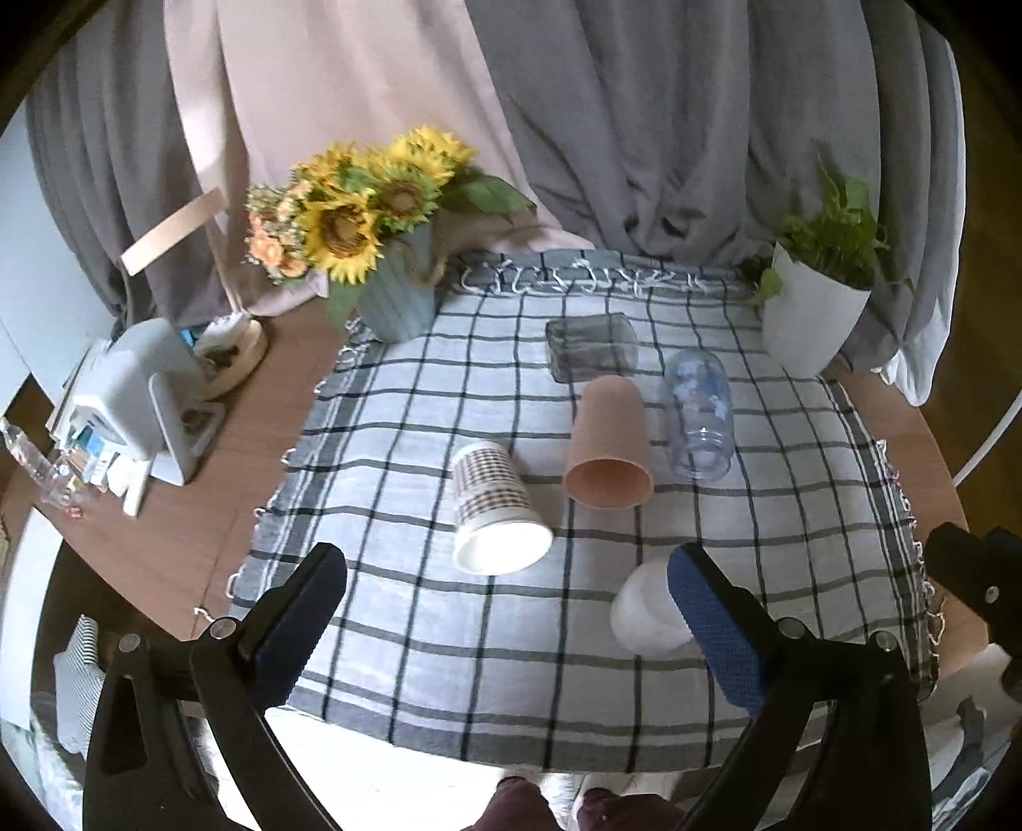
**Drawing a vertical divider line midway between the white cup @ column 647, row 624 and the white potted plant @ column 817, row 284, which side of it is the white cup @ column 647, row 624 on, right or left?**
left

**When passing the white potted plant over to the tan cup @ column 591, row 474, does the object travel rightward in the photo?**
no

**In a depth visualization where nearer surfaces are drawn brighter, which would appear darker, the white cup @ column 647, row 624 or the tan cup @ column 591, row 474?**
the tan cup

